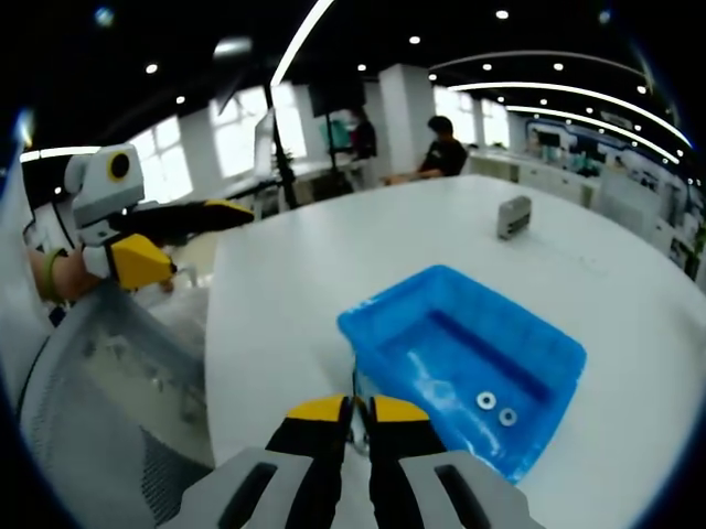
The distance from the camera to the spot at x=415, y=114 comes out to 2.95 meters.
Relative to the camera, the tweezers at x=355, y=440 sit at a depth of 0.14 meters.
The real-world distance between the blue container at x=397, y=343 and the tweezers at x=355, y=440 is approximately 0.10 meters.
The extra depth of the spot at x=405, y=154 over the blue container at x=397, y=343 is 3.23 meters.
